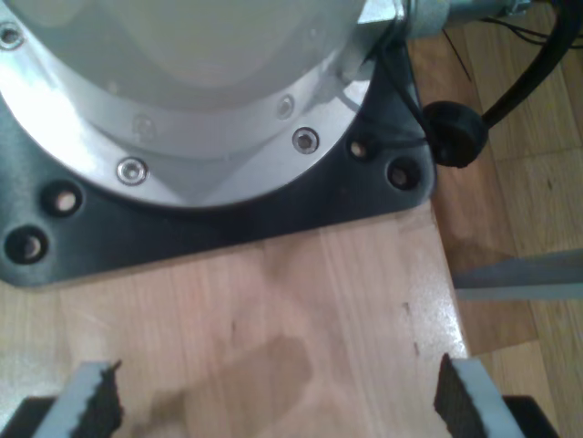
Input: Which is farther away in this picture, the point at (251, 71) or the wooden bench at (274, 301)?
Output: the wooden bench at (274, 301)
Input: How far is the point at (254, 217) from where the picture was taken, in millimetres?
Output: about 165 millimetres
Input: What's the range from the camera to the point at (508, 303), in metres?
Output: about 1.020 metres
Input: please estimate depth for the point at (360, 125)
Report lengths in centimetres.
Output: about 17.7 centimetres
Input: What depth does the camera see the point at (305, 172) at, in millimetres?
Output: about 173 millimetres
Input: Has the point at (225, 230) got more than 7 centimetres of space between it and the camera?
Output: yes
